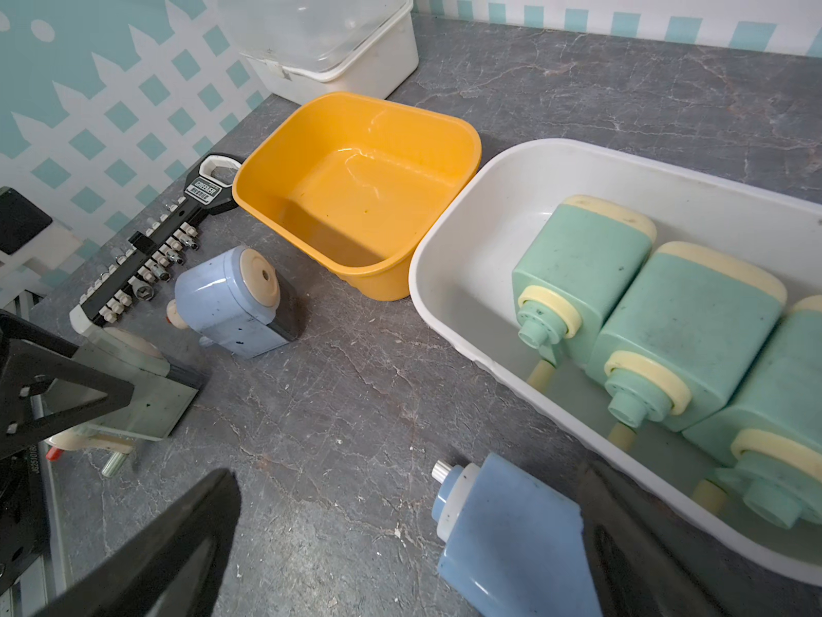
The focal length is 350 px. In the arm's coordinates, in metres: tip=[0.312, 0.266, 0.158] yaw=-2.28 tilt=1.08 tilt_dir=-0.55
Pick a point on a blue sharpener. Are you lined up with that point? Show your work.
Blue sharpener: pixel (510, 538)
Spot straight below the gripper: (453, 515)
Error right in the image ≈ 0.024 m
Error up in the image ≈ -0.007 m
Image right, in the arm's axes = (cos(yaw), sin(yaw)) = (cos(-2.28), sin(-2.28)) = (-0.651, -0.759)
Image up, in the arm's axes = (-sin(yaw), cos(yaw)) = (0.759, -0.651)
Move = error right · image right + error up · image up = 0.024 · (-0.651, -0.759) + (-0.007) · (0.759, -0.651) = (-0.021, -0.014) m
Target = tip + move = (0.312, 0.266) + (-0.021, -0.014) = (0.291, 0.252) m
Length of the move = √((-0.021)² + (-0.014)²) = 0.025 m
Lined up (within 0.02 m)? 0.025 ≥ 0.02, so no
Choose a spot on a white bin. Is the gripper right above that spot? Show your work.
White bin: pixel (451, 299)
Spot straight below the gripper: (453, 515)
Error right in the image ≈ -0.003 m
Error up in the image ≈ 0.152 m
Image right, in the arm's axes = (cos(yaw), sin(yaw)) = (cos(-2.28), sin(-2.28)) = (-0.651, -0.759)
Image up, in the arm's axes = (-sin(yaw), cos(yaw)) = (0.759, -0.651)
Move = error right · image right + error up · image up = -0.003 · (-0.651, -0.759) + 0.152 · (0.759, -0.651) = (0.117, -0.097) m
Target = tip + move = (0.312, 0.266) + (0.117, -0.097) = (0.429, 0.169) m
Length of the move = √(0.117² + (-0.097)²) = 0.152 m
Lined up (within 0.02 m)? 0.152 ≥ 0.02, so no
